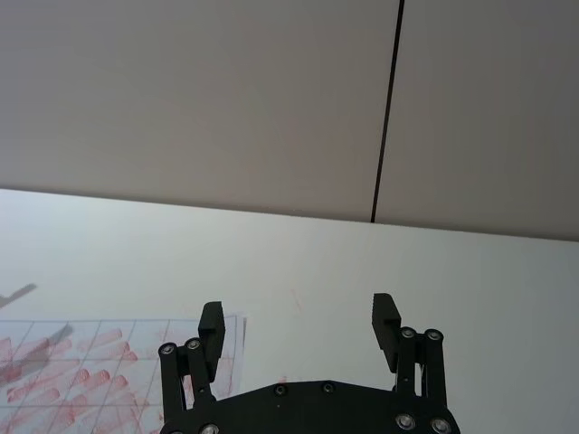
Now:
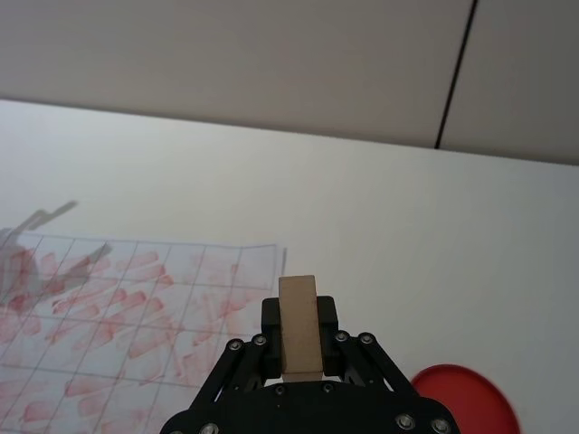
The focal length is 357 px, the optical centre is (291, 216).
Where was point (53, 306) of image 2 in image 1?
[8, 394]
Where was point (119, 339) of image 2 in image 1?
[81, 422]
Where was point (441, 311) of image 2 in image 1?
[386, 365]
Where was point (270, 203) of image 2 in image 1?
[229, 277]
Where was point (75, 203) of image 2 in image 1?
[35, 286]
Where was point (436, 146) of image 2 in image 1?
[372, 219]
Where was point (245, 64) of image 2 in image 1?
[203, 154]
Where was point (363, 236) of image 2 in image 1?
[314, 302]
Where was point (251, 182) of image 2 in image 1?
[210, 258]
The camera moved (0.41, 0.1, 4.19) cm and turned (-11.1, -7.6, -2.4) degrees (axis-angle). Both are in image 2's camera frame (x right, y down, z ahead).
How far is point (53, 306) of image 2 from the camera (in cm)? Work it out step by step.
Same point in image 1: (8, 394)
Lens distortion: small
Corrected for the turn = (8, 394) rotated by (11.1, 7.6, 2.4) degrees = (89, 294)
Parallax in x = 89 - 53 = 36 px
Pixels from centre = 89 - 291 = -202 px
Depth = (focal length * move right - pixels from centre * move ahead) / parallax = (357 * 0.41 - (-202) * 4.19) / 36 = (146.37 - (-846.38)) / 36 = 992.75 / 36 = 27.6 cm
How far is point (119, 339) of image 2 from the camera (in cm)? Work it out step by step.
Same point in image 1: (81, 422)
Lens distortion: small
Corrected for the turn = (81, 422) rotated by (11.1, 7.6, 2.4) degrees = (148, 322)
Parallax in x = 148 - 119 = 29 px
Pixels from centre = 148 - 291 = -143 px
Depth = (focal length * move right - pixels from centre * move ahead) / parallax = (357 * 0.41 - (-143) * 4.19) / 29 = (146.37 - (-599.17)) / 29 = 745.54 / 29 = 25.7 cm
